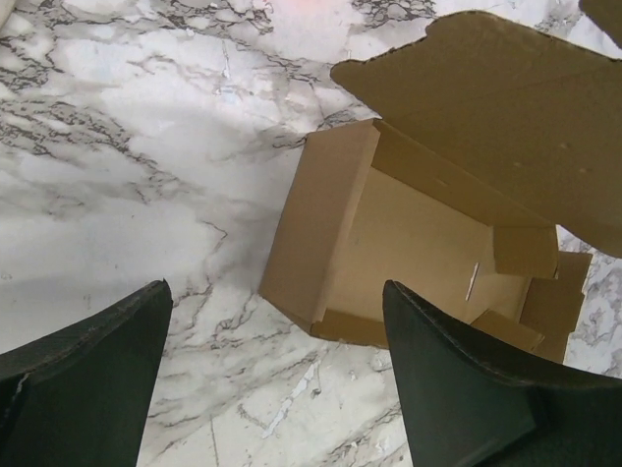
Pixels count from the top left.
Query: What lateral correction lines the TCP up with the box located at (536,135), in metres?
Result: 0.097m right
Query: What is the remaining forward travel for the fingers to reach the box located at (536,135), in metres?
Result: 0.047m
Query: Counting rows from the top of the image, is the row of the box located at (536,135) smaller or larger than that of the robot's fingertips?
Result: smaller
